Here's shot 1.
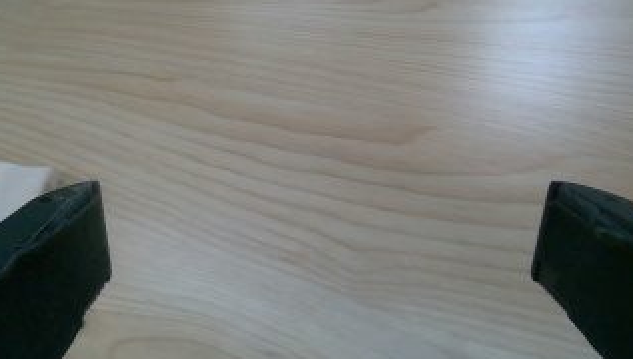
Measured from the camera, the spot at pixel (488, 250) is 15.3 centimetres away.
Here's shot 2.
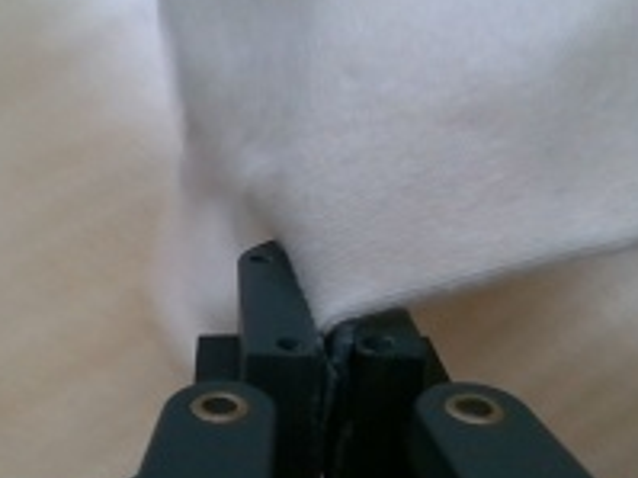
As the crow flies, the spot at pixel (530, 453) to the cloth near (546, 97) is 5.7 centimetres.
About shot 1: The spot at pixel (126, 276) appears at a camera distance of 15.8 centimetres.
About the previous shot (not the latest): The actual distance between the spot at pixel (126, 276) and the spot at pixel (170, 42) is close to 15.0 centimetres.
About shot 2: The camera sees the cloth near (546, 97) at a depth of 10.5 centimetres.
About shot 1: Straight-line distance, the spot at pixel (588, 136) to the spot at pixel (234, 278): 14.8 centimetres.
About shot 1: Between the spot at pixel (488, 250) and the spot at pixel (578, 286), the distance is 7.2 centimetres.
